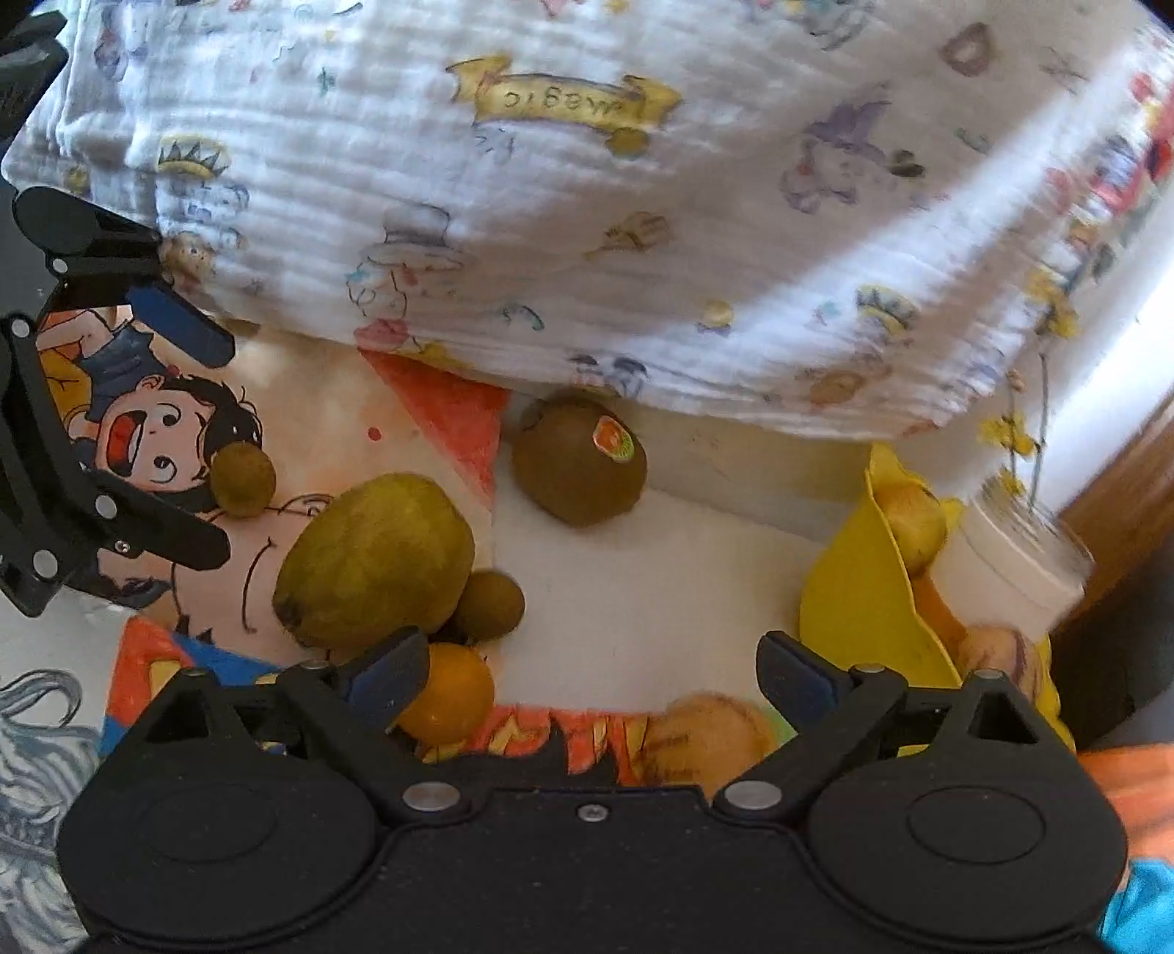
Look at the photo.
Is the kiwi @ [580, 465] small enough across to fit a 100 millimeters opening?
Options: No | Yes
Yes
what's the real distance the cloth @ [776, 213] to the kiwi @ [580, 465]
Options: 139 millimeters | 24 millimeters | 78 millimeters | 43 millimeters
139 millimeters
How far back from the lens is the cloth @ [776, 213]?
Options: 191 millimeters | 105 millimeters
191 millimeters
Given the orange and the kiwi @ [580, 465], return the one farther from the camera.
Options: the orange | the kiwi
the kiwi
